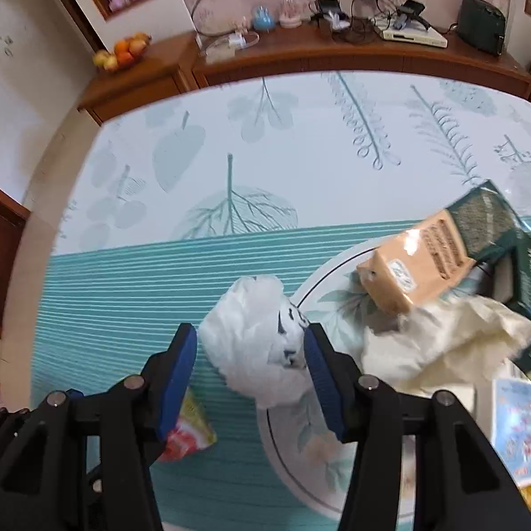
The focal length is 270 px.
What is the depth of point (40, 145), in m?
1.54
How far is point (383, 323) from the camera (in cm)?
15.4
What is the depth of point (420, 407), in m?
0.07
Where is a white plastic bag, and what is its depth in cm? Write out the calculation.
Pixel: (252, 332)
Edges: (220, 371), (303, 316)
Span in pixels = √((303 - 220)² + (371 - 316)²) = 100 px
Real span ≈ 5.0 cm
Depth = focal length × real span / span in pixels = 270 × 5.0 / 100 = 13.5 cm
